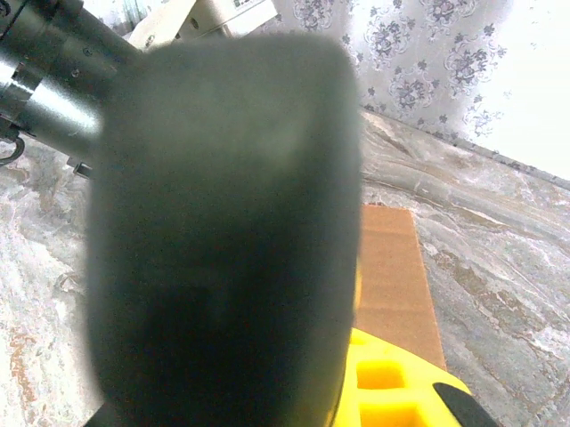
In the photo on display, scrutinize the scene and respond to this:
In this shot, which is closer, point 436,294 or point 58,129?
point 58,129

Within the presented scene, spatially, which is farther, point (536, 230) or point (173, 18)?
point (536, 230)

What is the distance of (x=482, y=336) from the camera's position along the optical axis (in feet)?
1.100

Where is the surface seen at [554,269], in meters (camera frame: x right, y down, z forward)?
(0.301, 0.063, 0.386)

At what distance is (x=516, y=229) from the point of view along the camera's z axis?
0.417 meters

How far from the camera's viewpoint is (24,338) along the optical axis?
0.308 metres

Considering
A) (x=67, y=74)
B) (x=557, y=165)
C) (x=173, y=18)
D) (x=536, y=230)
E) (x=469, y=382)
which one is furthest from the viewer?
(x=557, y=165)

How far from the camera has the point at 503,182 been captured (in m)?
0.464

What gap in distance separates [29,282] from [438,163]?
19.78 inches

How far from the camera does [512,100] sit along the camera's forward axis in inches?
17.71

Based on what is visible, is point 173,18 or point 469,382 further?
point 469,382

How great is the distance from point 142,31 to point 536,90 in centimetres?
46.7

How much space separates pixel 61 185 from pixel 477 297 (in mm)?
488

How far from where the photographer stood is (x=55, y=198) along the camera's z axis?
0.401 metres

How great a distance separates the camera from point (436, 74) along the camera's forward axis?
1.563 ft

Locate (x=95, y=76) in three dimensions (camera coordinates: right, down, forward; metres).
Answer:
(-0.072, -0.052, 0.130)

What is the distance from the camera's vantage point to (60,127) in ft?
0.433

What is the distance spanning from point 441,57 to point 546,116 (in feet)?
0.502

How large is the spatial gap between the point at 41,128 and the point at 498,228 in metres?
0.455

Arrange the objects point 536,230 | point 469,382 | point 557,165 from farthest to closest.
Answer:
point 557,165 > point 536,230 > point 469,382

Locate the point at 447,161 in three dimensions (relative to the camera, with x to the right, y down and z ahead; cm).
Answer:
(22.5, -7.3, 48.2)

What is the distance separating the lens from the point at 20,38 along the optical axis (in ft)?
0.371

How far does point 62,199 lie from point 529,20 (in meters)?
0.570
